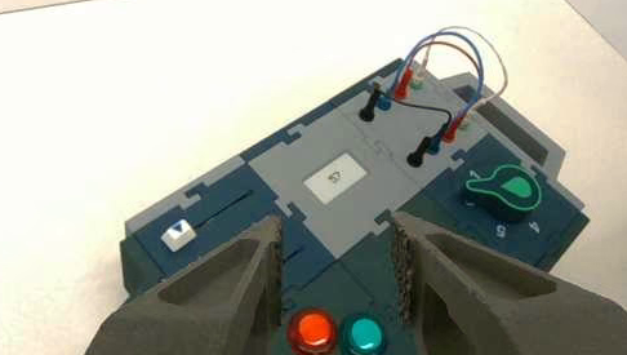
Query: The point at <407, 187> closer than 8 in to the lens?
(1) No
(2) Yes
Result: (1) No
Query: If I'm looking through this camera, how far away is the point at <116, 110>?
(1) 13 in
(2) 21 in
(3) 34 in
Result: (2) 21 in
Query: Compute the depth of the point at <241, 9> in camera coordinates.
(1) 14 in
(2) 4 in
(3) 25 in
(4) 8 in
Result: (3) 25 in
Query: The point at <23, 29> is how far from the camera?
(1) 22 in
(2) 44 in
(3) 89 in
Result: (1) 22 in
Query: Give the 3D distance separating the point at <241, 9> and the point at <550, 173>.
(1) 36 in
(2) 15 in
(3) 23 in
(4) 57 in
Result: (2) 15 in
